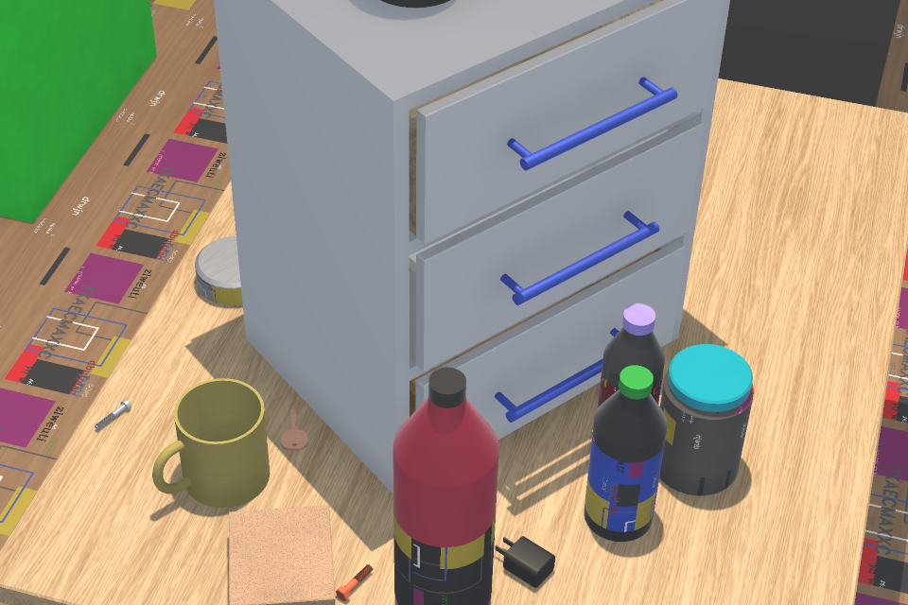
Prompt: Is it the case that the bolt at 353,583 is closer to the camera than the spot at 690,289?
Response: Yes.

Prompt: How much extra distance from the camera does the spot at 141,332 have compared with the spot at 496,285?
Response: 0.28 metres.

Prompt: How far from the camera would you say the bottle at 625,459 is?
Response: 1.53 metres.

